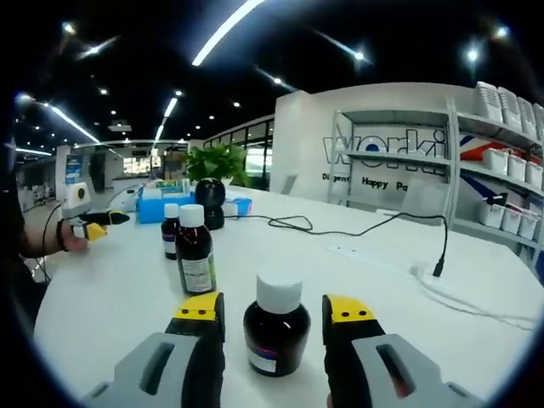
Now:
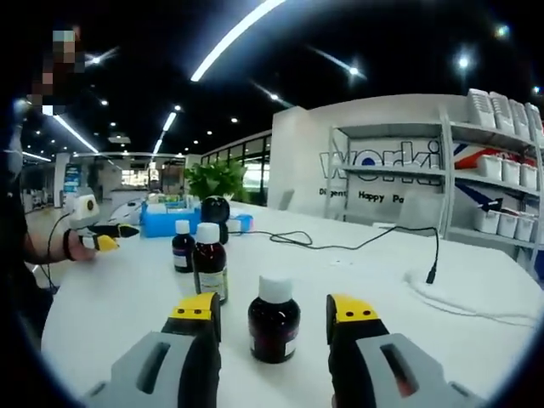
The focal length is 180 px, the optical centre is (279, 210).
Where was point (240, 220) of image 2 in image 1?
[238, 204]
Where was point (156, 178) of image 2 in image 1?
[158, 164]
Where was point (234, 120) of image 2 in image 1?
[236, 104]
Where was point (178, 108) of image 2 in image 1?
[179, 93]
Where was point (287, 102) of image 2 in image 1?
[291, 86]
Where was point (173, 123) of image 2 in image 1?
[175, 109]
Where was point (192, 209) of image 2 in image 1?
[188, 193]
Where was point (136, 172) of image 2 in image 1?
[138, 159]
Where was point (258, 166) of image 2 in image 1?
[261, 150]
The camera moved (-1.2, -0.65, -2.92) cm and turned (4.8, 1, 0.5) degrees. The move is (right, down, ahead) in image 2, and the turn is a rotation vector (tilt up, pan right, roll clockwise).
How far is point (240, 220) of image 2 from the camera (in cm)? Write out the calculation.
Same point in image 1: (238, 204)
Lens distortion: small
With the camera's turn undone = (238, 204) rotated by (-4.8, -1, -0.5) degrees = (235, 219)
Shift in x = 235 - 240 = -5 px, too small to triangulate
Depth by eye ≈ 61.1 cm
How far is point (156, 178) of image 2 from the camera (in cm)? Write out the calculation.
Same point in image 1: (158, 164)
Lens distortion: too large to triangulate
Depth by eye ≈ 531.3 cm
